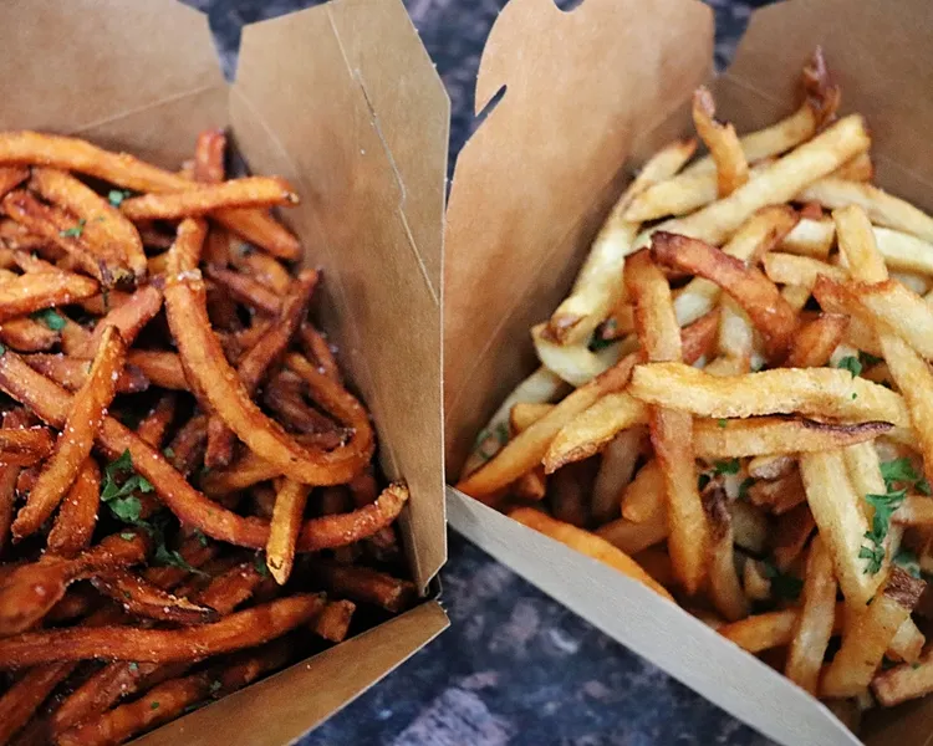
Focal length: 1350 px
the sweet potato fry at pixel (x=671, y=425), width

1.0 cm

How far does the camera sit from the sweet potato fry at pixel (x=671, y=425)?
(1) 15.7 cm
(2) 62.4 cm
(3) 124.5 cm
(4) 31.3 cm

4

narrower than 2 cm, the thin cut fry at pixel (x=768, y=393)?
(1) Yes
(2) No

1

